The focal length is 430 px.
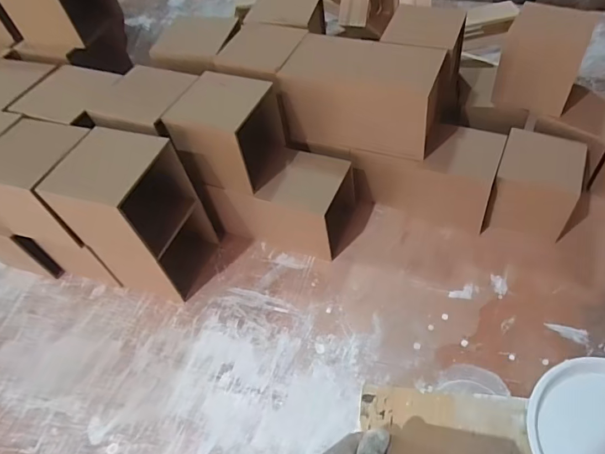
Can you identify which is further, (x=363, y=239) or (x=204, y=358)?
(x=363, y=239)

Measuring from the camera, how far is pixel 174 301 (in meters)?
0.660

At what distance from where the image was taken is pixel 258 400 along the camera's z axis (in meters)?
0.550

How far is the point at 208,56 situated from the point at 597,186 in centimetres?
62.8

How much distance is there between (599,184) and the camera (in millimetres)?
629

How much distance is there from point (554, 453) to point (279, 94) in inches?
21.78

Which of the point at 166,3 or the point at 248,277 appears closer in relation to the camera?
the point at 248,277

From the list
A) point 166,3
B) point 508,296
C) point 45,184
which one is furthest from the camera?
point 166,3

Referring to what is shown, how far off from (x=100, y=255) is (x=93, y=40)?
1.120ft

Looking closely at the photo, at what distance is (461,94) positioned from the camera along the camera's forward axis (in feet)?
2.280

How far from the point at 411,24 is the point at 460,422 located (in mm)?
553

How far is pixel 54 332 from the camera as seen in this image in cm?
65.8

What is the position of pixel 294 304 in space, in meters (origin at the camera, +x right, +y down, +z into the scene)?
(-0.010, 0.112, 0.627)

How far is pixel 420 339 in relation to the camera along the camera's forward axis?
0.563 m

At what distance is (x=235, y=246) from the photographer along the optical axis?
27.90 inches

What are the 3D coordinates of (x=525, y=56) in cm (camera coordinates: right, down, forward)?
(31.5, -24.1, 57.8)

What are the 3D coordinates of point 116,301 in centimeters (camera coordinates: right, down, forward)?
(-27.2, 11.0, 67.4)

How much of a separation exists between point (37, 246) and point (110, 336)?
16.6 centimetres

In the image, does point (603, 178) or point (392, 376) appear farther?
point (603, 178)

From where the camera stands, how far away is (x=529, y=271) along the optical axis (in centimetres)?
59.9

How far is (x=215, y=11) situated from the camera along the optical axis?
4.000 ft

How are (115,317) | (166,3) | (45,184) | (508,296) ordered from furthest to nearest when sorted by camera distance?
(166,3) → (115,317) → (508,296) → (45,184)

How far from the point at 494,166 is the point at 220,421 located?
490mm
